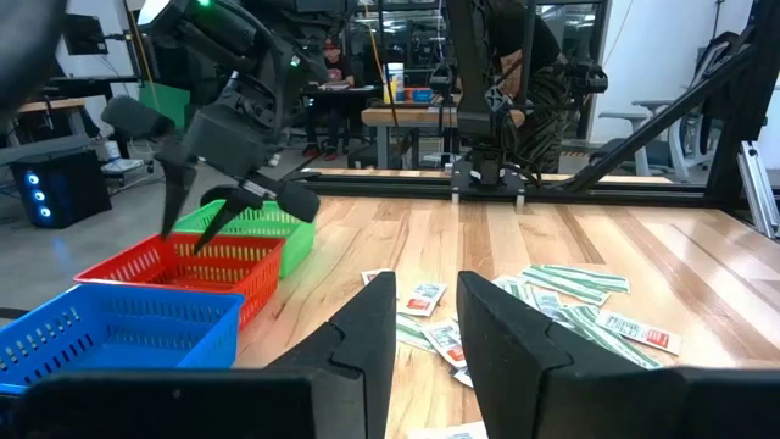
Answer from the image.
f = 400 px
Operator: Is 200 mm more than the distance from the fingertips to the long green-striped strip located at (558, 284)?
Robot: nope
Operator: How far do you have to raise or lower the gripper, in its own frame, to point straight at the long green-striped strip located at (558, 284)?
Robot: down by 150 mm
